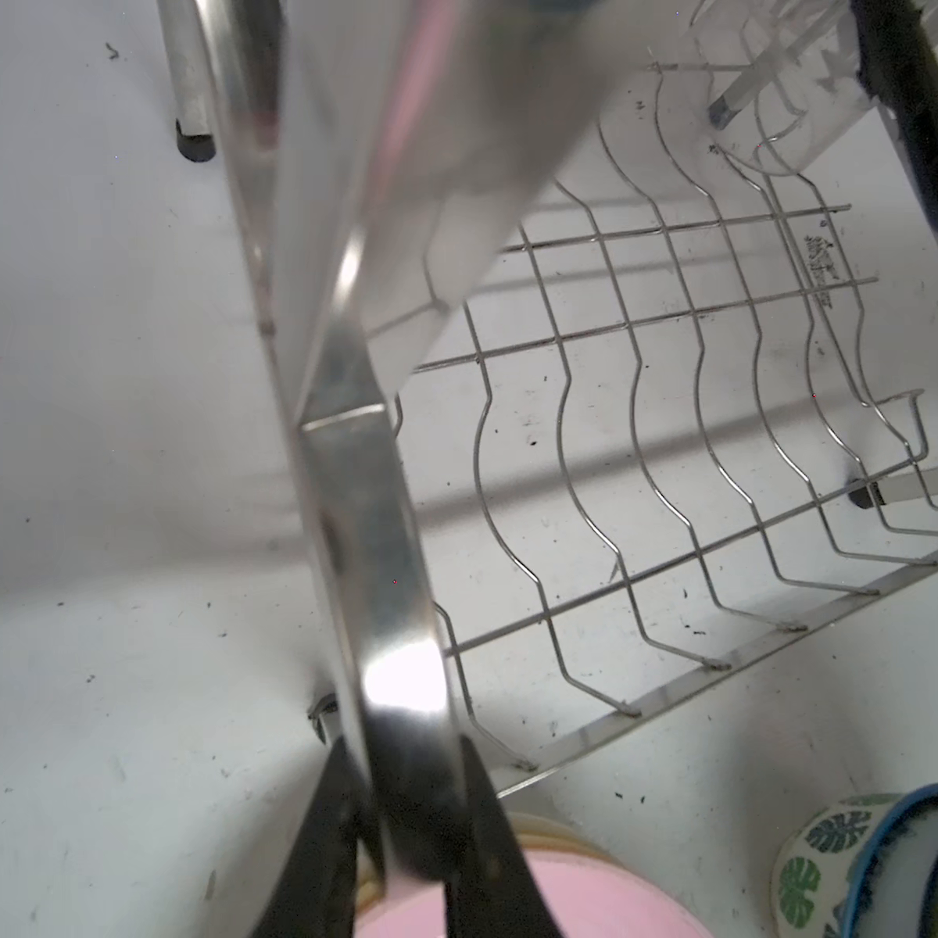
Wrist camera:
(1) Would the part of the blue-patterned bowl at (921, 810) be in the half of this photo touching the neighbouring image if the neighbour went on the left?
a) yes
b) no
Solution: b
(2) Before grasping, the arm should get the blue-patterned bowl at (921, 810) into the image centre. Should the camera yaw right or left?
a) right
b) left
Solution: a
